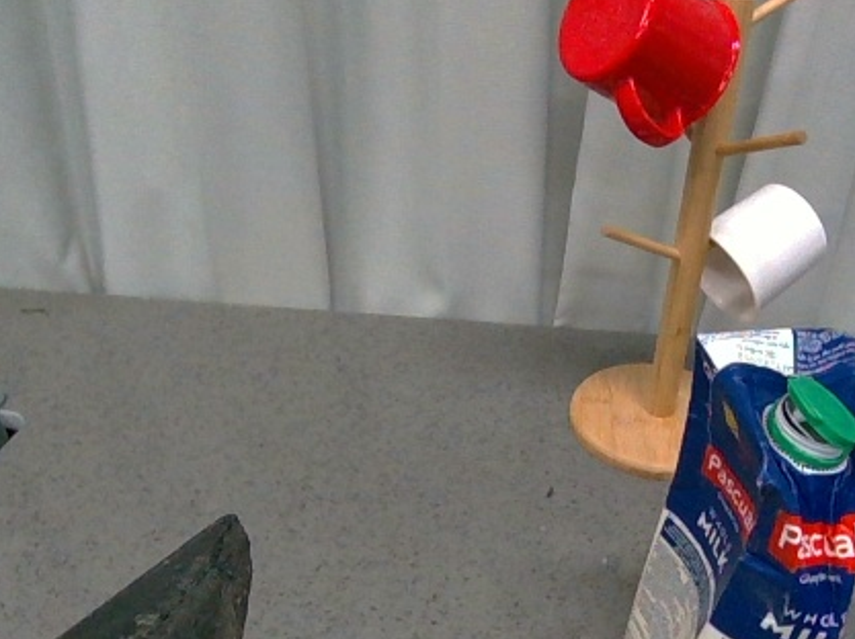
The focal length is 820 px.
Going by the hand-eye camera, the hand must shift toward the red mug up.
For the fingers to line up with the red mug, the hand should shift 5.8 cm to the right.
To be level with the red mug, the gripper must still advance 34.6 cm.
